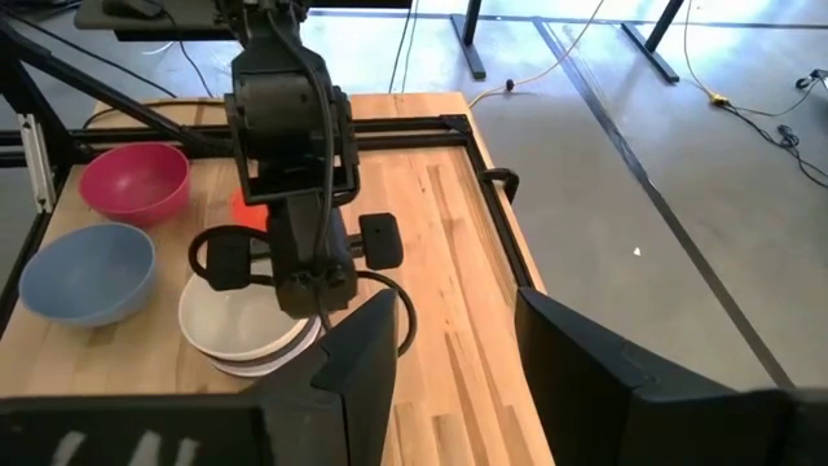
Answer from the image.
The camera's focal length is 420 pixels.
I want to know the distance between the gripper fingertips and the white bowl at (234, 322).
About 443 millimetres
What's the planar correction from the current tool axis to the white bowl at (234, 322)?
Left: 226 millimetres and down: 210 millimetres
